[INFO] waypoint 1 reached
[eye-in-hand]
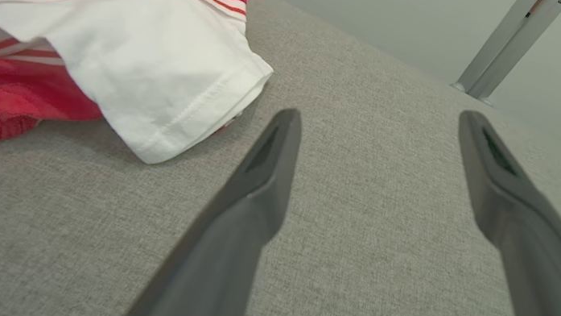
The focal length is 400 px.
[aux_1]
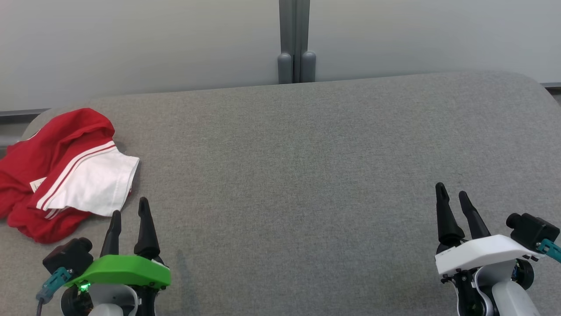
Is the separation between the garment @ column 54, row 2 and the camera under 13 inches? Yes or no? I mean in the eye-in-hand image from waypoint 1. Yes.
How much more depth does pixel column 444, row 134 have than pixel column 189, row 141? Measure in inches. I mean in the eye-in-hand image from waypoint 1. 4.2 inches behind.
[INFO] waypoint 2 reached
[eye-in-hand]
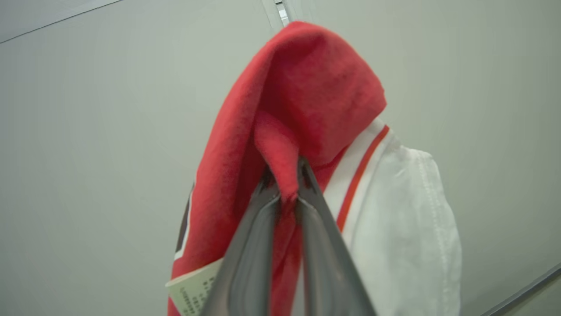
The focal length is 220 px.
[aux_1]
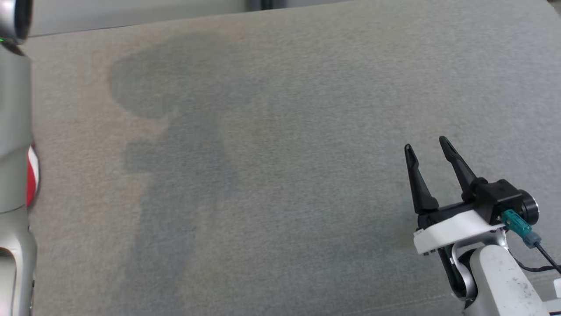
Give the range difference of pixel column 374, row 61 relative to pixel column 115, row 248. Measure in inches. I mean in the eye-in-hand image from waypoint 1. 7.4 inches more distance.
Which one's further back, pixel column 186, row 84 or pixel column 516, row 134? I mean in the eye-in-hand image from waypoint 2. Pixel column 516, row 134 is the more distant one.
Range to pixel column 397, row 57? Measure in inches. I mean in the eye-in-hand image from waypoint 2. Around 21.4 inches.
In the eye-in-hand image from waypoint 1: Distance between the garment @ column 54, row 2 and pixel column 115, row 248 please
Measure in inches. 4.6 inches or so.
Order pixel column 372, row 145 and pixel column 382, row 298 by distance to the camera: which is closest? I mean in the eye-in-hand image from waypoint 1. It looks like pixel column 382, row 298 is nearer.
